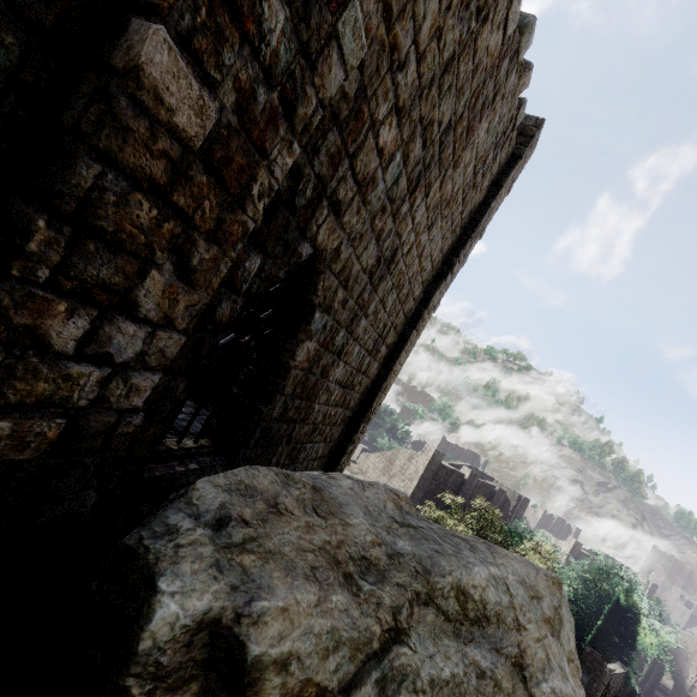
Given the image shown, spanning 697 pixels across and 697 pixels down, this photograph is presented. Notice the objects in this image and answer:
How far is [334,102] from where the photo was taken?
3539mm

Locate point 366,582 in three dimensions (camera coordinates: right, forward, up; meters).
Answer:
(0.13, 2.89, -1.78)

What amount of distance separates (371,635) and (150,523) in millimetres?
1664

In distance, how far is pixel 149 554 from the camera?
1.92m

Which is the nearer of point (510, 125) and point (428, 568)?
point (428, 568)

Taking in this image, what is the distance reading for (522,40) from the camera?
7.07m

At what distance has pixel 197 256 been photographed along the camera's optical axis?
2535 millimetres

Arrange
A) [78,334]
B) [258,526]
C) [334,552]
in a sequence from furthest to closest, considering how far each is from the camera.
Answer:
1. [334,552]
2. [258,526]
3. [78,334]

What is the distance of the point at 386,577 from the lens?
10.0 feet

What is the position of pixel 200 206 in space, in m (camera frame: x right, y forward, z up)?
(-0.92, 2.36, 0.87)

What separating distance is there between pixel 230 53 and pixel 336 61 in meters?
1.05

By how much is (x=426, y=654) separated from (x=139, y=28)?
416cm

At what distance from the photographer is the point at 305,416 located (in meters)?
7.26

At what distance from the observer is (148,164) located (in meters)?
1.94

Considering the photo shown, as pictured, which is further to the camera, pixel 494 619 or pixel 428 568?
pixel 494 619

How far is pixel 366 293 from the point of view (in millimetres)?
6894

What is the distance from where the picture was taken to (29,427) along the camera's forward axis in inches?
80.5

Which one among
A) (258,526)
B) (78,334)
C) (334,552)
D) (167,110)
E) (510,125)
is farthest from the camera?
(510,125)

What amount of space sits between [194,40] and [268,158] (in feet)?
2.81

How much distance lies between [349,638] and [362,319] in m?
5.57

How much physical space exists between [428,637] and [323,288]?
4.02 m

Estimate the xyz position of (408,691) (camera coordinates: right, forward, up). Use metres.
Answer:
(0.39, 2.51, -2.26)

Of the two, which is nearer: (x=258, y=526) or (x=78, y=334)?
(x=78, y=334)
